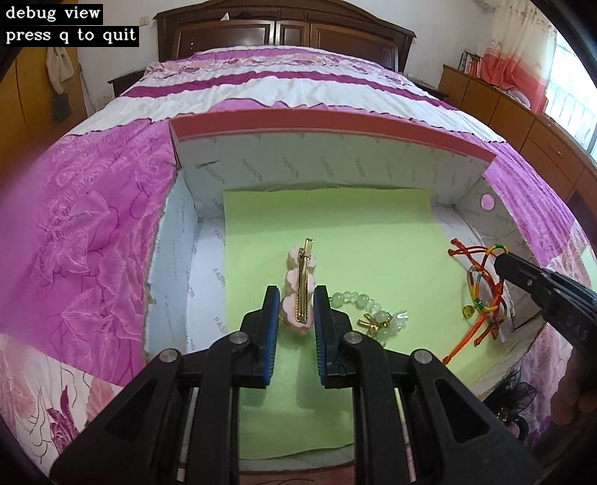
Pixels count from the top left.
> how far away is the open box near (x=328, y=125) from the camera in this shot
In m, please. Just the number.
0.126
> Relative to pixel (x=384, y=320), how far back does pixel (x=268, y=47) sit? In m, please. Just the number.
0.887
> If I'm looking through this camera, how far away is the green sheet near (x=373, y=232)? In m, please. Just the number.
0.178
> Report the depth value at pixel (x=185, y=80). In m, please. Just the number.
0.622
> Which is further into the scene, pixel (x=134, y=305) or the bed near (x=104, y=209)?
bed near (x=104, y=209)
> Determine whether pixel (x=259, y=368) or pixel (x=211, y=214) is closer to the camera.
pixel (x=259, y=368)
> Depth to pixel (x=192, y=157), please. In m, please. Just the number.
0.126
